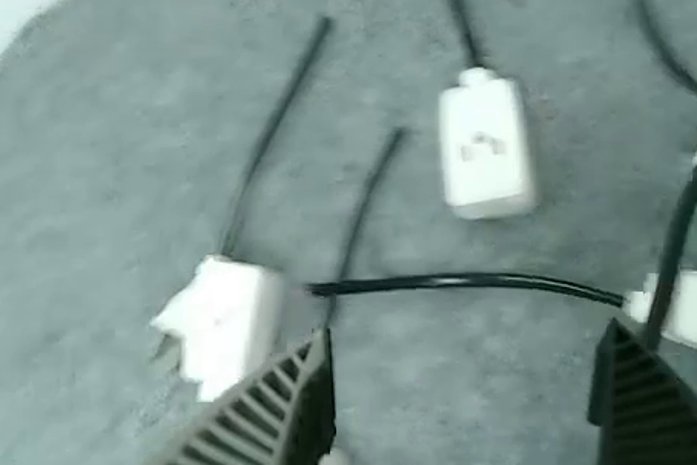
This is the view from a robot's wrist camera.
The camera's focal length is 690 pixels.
How broad is the white outlet socket near column 485, row 148?
about 33 millimeters
length the white outlet socket near column 485, row 148 please
about 61 millimeters
Along the viewing direction, how far away is the white outlet socket near column 485, row 148?
about 256 millimeters
Distance, the white two-prong plug near column 221, row 318 to the white outlet socket near column 485, row 148?
about 125 millimeters
